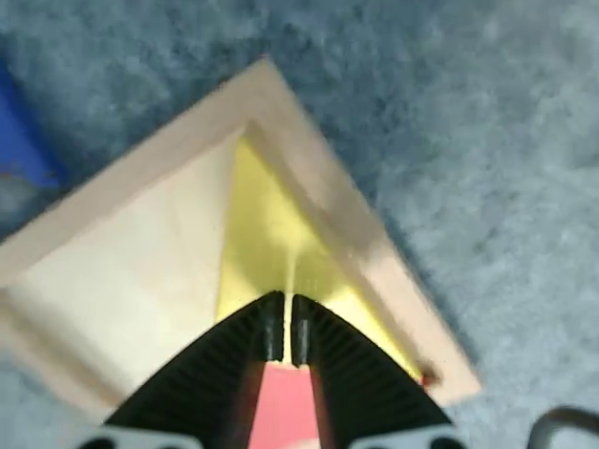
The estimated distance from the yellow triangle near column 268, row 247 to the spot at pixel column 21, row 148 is 2.6 inches.
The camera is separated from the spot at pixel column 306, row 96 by 4.3 inches.
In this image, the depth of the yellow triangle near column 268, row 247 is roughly 4.7 inches.
